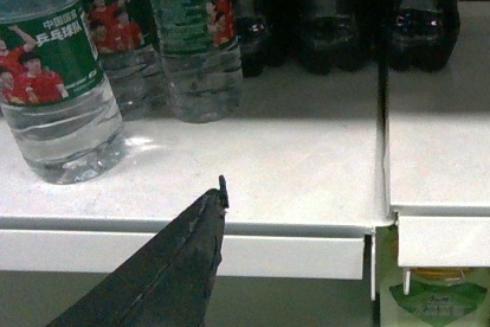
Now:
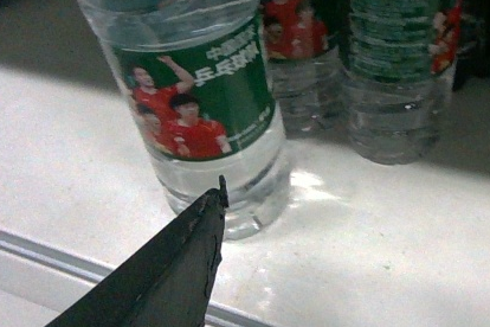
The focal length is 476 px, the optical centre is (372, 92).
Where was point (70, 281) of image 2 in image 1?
out of view
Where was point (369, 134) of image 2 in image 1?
[182, 97]
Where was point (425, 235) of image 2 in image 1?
[226, 155]
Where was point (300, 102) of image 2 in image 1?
[130, 87]
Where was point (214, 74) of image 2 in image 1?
[50, 38]
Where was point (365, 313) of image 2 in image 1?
[181, 199]
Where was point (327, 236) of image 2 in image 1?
[155, 167]
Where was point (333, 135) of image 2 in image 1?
[161, 113]
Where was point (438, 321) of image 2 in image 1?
[231, 194]
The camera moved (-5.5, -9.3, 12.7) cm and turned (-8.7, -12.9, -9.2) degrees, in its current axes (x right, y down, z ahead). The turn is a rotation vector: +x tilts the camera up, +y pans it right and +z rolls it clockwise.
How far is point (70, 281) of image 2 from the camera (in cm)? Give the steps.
Same point in image 1: out of view, so can't triangulate
Estimated depth ≈ 22.8 cm
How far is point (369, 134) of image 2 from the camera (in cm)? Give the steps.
Same point in image 1: (182, 97)
Lens distortion: small
With the camera's turn undone = (182, 97) rotated by (8.7, 12.9, 9.2) degrees = (303, 5)
Parallax in y = 5 − 134 = -129 px
Pixels from centre = 5 − 92 = -87 px
Depth = (focal length × move down − pixels from centre × move ahead) / parallax = (476 × (-9.3) − (-87) × 12.7) / (-129) = (-4426.8 − (-1104.9)) / (-129) = -3321.9 / (-129) = 25.8 cm
